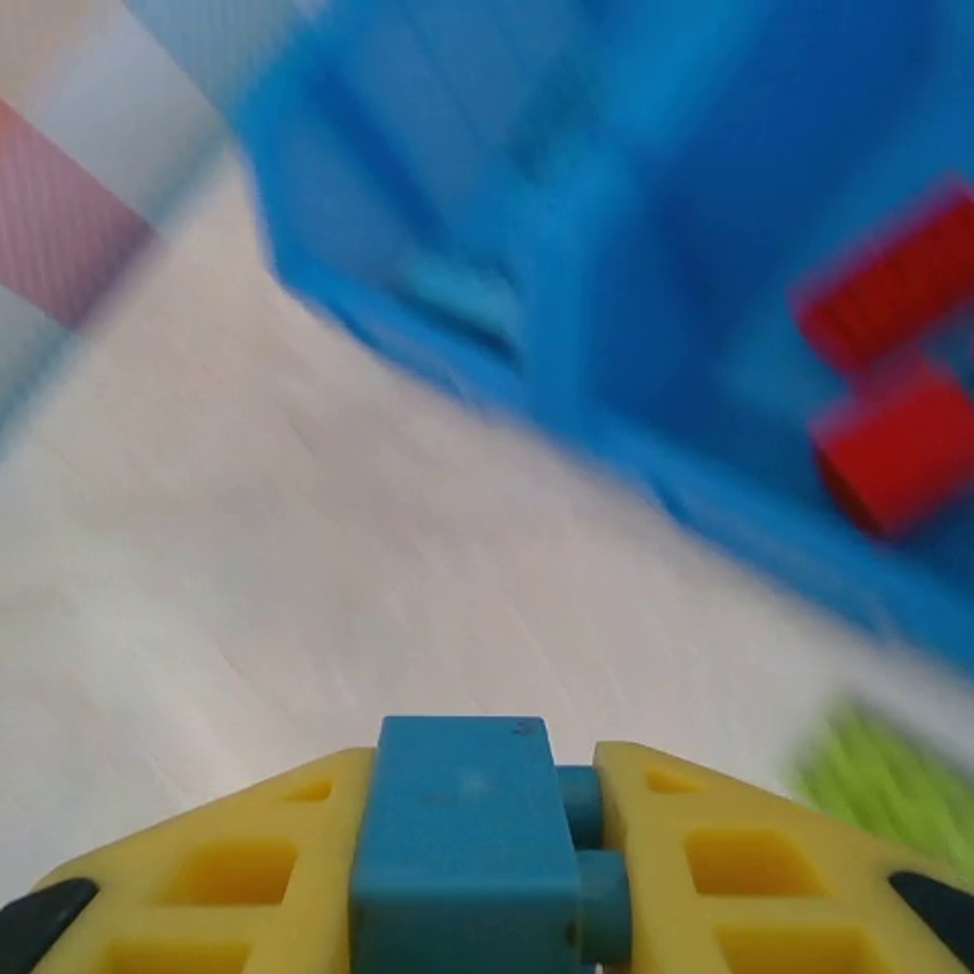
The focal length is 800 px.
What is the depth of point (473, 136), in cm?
36.1
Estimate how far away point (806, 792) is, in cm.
23.5
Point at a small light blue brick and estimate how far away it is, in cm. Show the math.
Location: (467, 881)
Opposite edges: (360, 846), (571, 846)
Apparent size = 571 - 360 = 211 px
Real size ≈ 1.8 cm
Depth = focal length · real size / apparent size = 800 · 1.8 / 211 = 6.8 cm
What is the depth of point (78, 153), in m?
0.478
